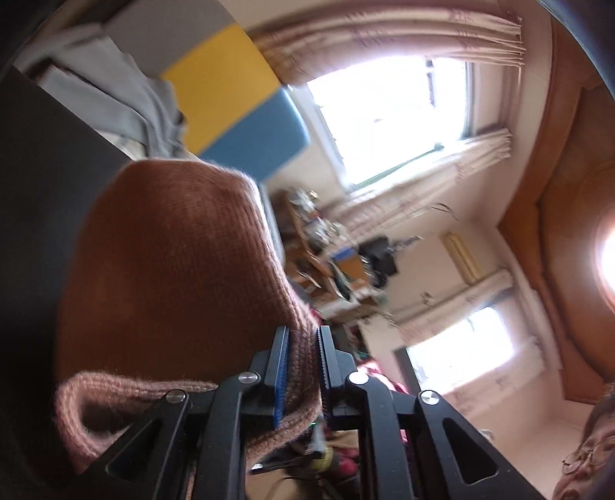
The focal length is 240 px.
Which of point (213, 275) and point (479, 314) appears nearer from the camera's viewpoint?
point (213, 275)

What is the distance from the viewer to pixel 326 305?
7.660 ft

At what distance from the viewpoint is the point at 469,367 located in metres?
2.447

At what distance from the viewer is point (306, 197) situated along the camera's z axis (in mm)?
1608

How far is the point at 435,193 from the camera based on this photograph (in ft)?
5.724

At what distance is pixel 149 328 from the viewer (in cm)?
13.1

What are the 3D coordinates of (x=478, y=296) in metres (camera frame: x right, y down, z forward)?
(2.467, 0.396, 2.639)

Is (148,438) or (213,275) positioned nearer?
(148,438)

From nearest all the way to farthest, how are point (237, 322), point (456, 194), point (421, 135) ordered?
point (237, 322) → point (421, 135) → point (456, 194)

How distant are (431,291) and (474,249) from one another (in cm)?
97.0

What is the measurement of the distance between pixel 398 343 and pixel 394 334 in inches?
5.04

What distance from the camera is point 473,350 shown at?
2.510 m

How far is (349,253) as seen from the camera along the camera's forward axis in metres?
2.281

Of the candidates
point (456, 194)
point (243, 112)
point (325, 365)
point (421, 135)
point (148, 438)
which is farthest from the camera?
point (456, 194)

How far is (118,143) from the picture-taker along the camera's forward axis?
42.3 cm

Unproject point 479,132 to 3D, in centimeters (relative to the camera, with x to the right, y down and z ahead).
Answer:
(160.0, -123.1, 143.1)

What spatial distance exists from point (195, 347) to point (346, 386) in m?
0.097

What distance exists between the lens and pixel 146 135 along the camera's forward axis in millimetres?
501

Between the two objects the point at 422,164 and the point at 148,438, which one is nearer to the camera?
the point at 148,438

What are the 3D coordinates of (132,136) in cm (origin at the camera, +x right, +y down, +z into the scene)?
(-46.9, -36.3, 45.5)

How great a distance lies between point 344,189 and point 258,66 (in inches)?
50.00

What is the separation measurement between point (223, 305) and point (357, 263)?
236.9cm

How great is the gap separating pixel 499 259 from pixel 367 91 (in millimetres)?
3105
